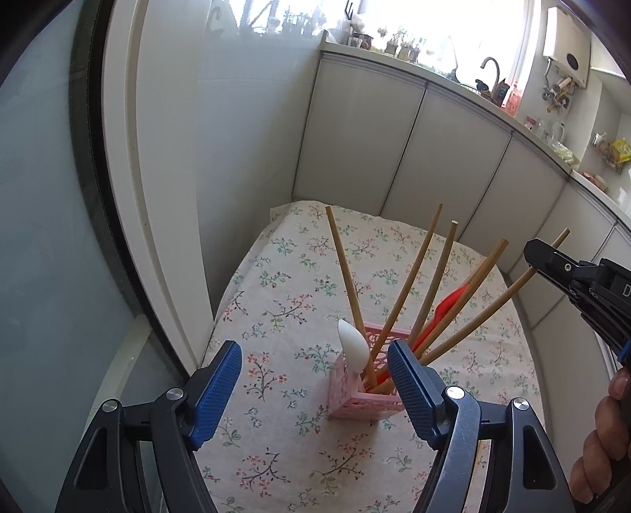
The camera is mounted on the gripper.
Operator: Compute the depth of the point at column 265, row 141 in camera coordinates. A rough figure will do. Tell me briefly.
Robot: 597 millimeters.
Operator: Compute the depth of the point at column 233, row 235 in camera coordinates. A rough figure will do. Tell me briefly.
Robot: 597 millimeters.
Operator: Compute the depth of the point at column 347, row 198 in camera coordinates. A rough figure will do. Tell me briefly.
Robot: 1065 millimeters.
